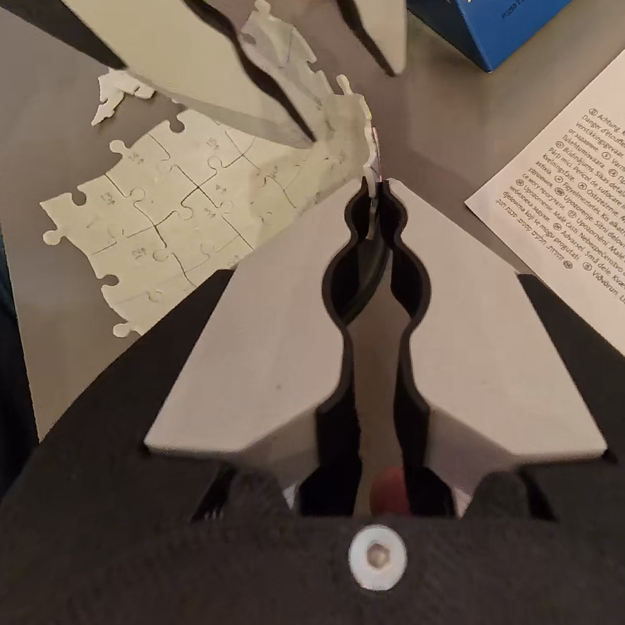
Q1. Where along the depth axis is the surface at (x=67, y=367), counting from the camera?
A1. ~27.8 centimeters

Q2. Where along the depth axis is the surface at (x=109, y=32), counting from the camera?
A2. ~10.7 centimeters

Q3. Where along the depth axis is the surface at (x=431, y=72), counting from the camera?
A3. ~18.3 centimeters

Q4. Where along the depth axis is the surface at (x=459, y=117), counting from the camera?
A4. ~17.3 centimeters

Q5. Where along the depth axis is the surface at (x=193, y=82), counting from the camera?
A5. ~11.8 centimeters

